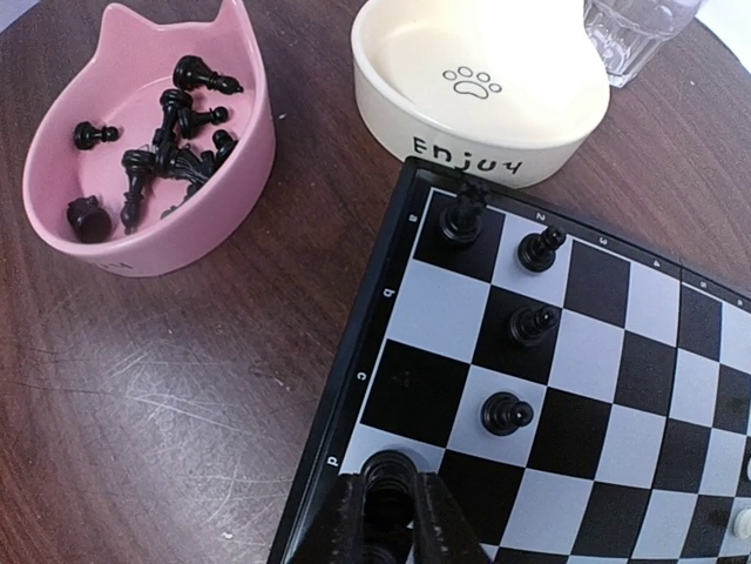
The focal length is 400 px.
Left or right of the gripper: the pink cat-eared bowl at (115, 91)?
Left
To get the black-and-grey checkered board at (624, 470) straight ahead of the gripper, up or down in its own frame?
Down
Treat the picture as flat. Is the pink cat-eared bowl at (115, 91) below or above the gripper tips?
Above
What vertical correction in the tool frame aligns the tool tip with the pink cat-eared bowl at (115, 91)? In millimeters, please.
Up 114mm
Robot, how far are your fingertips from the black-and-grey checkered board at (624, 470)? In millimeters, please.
105mm
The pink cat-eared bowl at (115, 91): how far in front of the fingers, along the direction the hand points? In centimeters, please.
13.4cm
